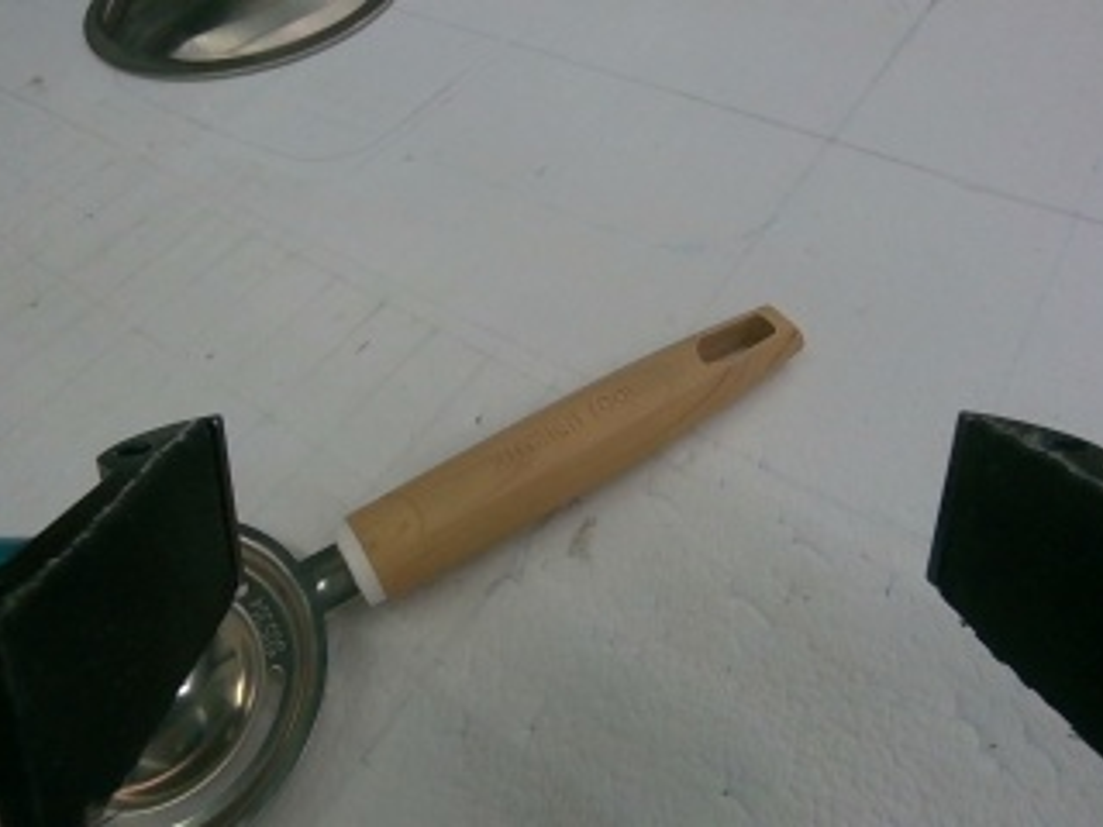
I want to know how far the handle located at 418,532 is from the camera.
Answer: 15.4 centimetres.
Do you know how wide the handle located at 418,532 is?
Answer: 1.9 centimetres.
